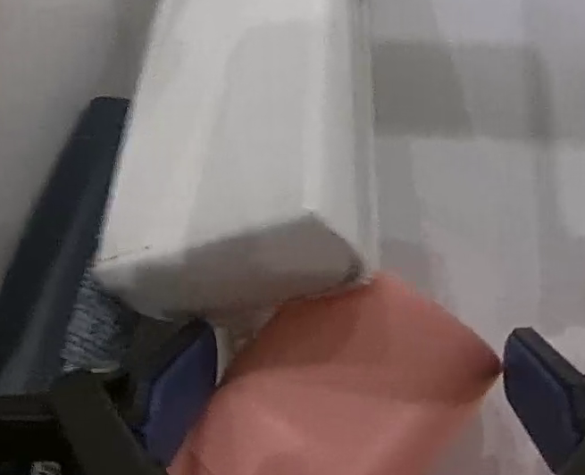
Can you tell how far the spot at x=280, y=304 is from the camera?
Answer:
~13.7 cm.
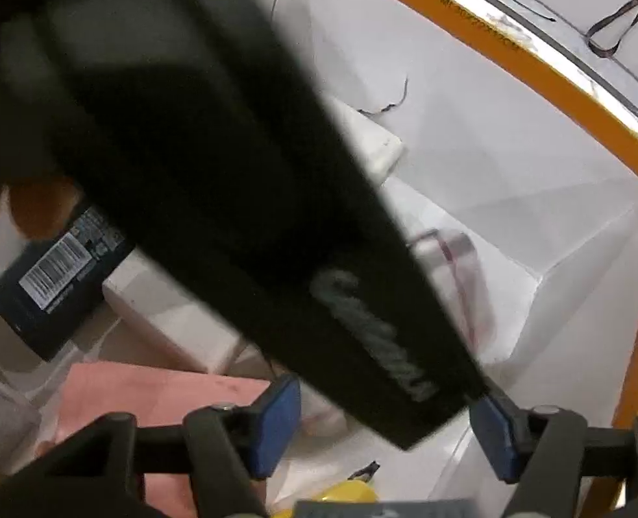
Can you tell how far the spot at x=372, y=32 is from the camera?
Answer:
~21.5 cm.
